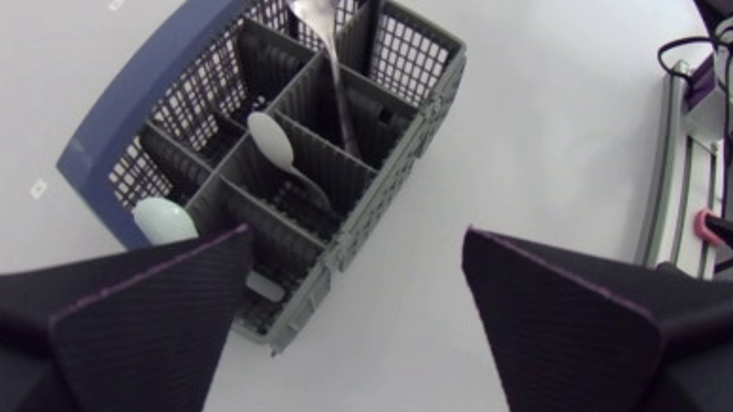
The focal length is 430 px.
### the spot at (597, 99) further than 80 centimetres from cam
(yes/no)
No

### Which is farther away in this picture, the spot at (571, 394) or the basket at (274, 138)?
The basket at (274, 138)

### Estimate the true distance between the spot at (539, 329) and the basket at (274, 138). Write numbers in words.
Seventeen centimetres

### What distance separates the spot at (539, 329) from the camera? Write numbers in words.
Seven centimetres

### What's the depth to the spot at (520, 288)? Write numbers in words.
Eight centimetres

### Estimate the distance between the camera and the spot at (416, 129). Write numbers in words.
Twenty-four centimetres

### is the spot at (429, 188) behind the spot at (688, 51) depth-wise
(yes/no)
No

